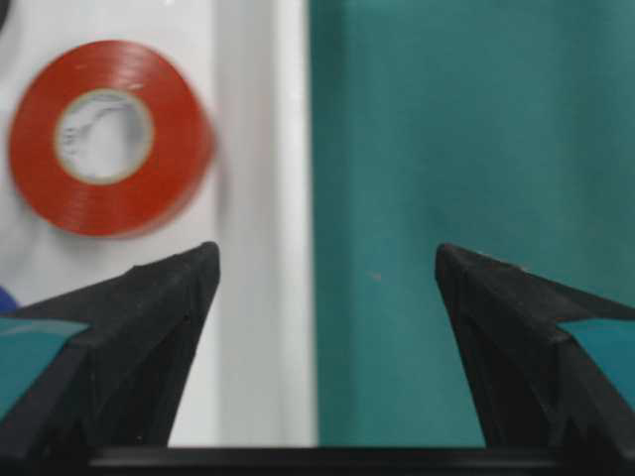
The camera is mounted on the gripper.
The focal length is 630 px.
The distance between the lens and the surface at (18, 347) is 9.1 centimeters.
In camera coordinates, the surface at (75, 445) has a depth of 8.7 centimeters.
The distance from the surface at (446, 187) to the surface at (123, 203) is 12.0 centimeters.
